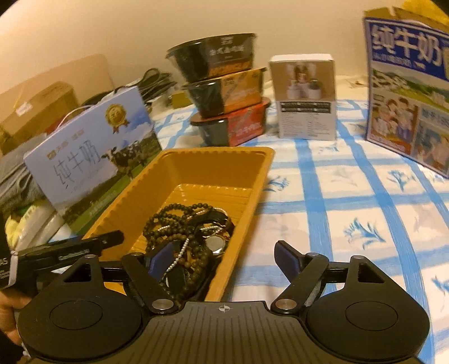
Check whether the blue-checked cloth located at (350, 196) lies at a greater depth than the yellow tray located at (196, 165).
=> no
quick check: point (292, 204) or point (185, 238) closer to cam?
=> point (185, 238)
The blue-checked cloth located at (350, 196) from the yellow tray located at (196, 165), distance in centimetres?
=> 25.9
Work out which of the watch located at (214, 242) and point (106, 165) is closer to the camera.
=> watch located at (214, 242)
